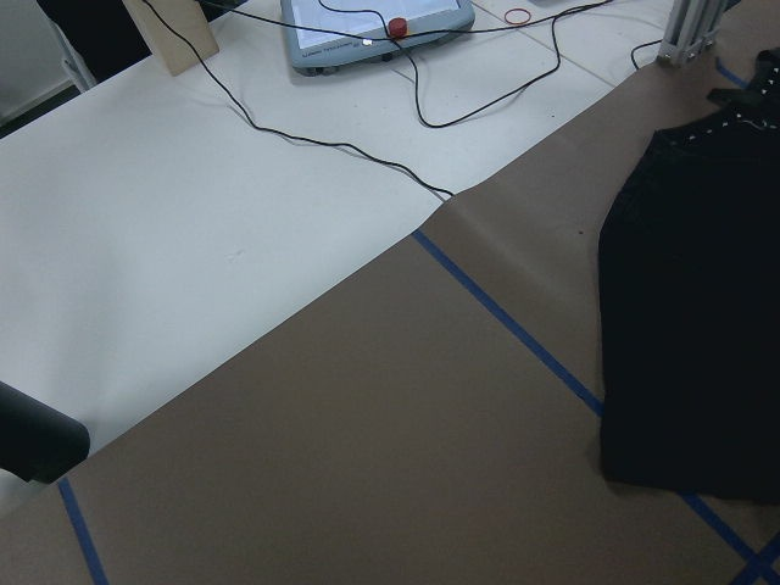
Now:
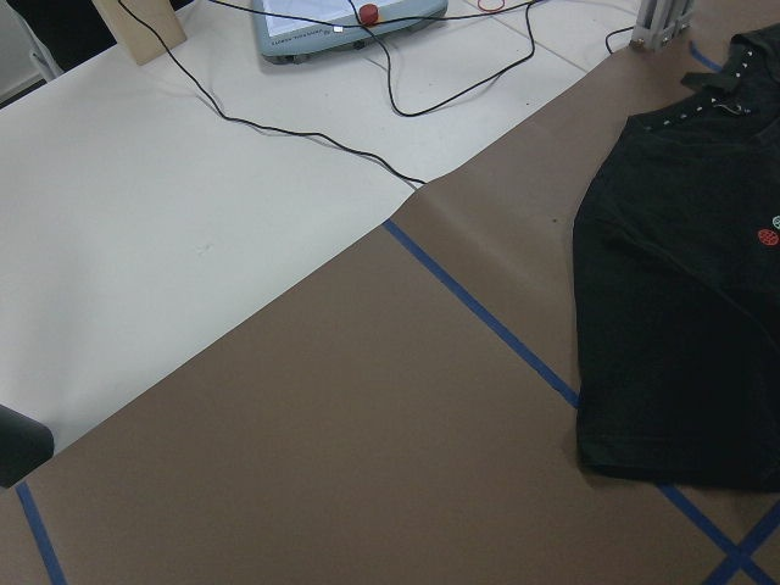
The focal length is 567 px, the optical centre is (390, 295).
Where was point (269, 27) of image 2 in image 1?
[300, 39]
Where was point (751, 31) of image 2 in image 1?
[777, 47]
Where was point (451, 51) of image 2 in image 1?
[477, 64]
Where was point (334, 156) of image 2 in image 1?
[362, 166]
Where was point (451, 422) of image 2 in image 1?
[478, 428]
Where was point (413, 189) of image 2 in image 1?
[441, 200]
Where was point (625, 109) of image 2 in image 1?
[652, 123]
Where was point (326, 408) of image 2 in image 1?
[355, 412]
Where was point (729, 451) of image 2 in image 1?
[752, 462]
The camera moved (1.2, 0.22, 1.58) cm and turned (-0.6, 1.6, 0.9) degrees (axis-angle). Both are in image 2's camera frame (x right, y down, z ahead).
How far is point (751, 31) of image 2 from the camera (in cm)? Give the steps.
Match in image 1: (777, 47)
Lens distortion: small
With the camera's turn undone = (777, 47) rotated by (0.6, -1.6, -0.9) degrees = (752, 39)
Disparity in y = 39 - 31 = 8 px, too small to triangulate
Depth ≈ 63.8 cm
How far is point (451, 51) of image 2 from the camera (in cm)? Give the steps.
Match in image 1: (477, 64)
Lens distortion: small
With the camera's turn undone = (477, 64) rotated by (0.6, -1.6, -0.9) degrees = (458, 57)
Disparity in x = 458 - 451 = 7 px, too small to triangulate
Depth ≈ 85.0 cm
